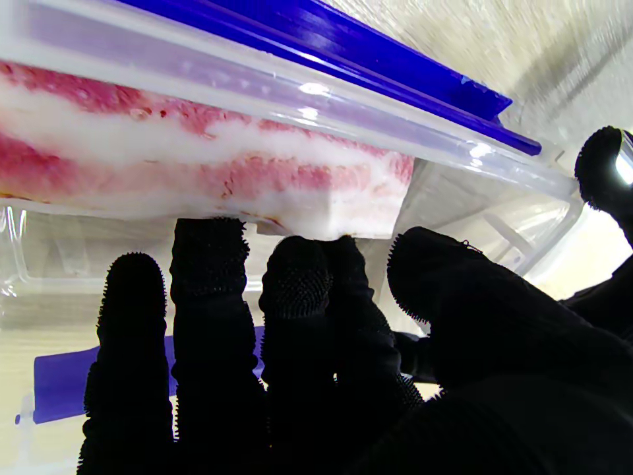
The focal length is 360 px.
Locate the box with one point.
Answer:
(506, 218)

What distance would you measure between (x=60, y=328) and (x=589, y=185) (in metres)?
0.220

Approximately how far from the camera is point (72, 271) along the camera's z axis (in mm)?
147

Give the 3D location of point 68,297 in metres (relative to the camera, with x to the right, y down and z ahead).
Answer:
(-0.106, 0.025, 0.155)

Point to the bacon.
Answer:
(177, 159)

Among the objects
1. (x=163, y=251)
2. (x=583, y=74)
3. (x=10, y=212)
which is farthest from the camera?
(x=583, y=74)

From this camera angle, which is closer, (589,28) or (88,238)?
(88,238)

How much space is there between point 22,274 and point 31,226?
0.025 meters

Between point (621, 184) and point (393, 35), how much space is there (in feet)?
0.299

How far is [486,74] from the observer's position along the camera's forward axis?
0.535 feet

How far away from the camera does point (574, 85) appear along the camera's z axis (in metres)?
0.193

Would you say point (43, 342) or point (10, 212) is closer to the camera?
point (10, 212)

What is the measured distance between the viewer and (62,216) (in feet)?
0.426

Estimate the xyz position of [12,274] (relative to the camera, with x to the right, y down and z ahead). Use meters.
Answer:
(-0.115, 0.014, 0.137)

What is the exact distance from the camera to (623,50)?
0.189 meters

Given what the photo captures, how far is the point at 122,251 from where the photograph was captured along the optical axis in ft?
0.490

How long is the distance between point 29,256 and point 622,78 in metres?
0.310

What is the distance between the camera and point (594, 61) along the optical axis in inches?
7.33

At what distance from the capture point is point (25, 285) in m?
0.143
